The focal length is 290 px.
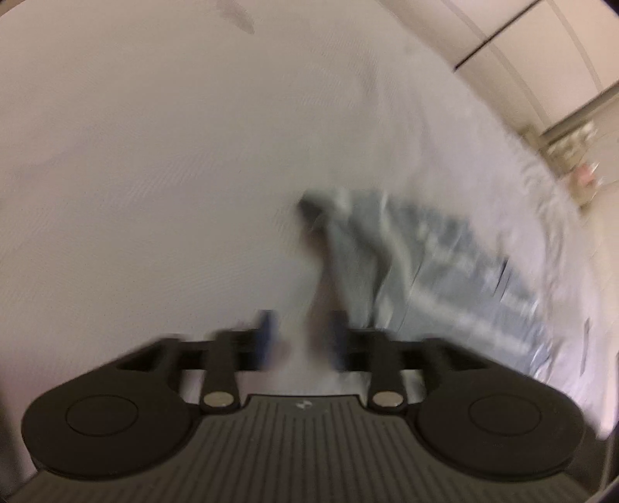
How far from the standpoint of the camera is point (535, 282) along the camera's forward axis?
1.586ft

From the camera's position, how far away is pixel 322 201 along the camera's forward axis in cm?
20.7

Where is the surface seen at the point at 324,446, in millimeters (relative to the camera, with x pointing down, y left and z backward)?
(38, -3, -48)

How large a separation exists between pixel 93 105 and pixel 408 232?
0.278 m

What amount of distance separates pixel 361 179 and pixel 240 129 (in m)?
0.113

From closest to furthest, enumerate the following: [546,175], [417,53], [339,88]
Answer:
[339,88], [417,53], [546,175]

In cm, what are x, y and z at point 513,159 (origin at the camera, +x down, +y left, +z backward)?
(-28.8, -63.1, -68.9)

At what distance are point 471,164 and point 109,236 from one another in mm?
517

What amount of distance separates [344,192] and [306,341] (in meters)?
0.119

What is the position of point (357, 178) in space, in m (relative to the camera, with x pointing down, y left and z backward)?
(-0.064, -0.043, -0.241)

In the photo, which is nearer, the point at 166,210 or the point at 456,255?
the point at 166,210

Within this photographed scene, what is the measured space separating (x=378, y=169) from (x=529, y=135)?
6.396 feet

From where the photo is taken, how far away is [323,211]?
0.672ft

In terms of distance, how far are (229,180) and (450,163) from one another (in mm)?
340

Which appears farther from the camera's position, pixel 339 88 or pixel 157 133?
pixel 339 88

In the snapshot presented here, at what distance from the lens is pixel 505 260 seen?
0.399 metres

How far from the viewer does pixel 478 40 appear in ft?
3.885

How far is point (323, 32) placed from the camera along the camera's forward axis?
0.932ft

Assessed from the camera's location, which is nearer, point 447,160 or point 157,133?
point 157,133

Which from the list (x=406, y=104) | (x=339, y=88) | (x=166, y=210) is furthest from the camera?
(x=406, y=104)

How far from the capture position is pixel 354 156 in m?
0.248

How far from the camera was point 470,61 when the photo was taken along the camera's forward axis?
1320 millimetres

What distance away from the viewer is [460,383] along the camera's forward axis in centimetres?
6.2
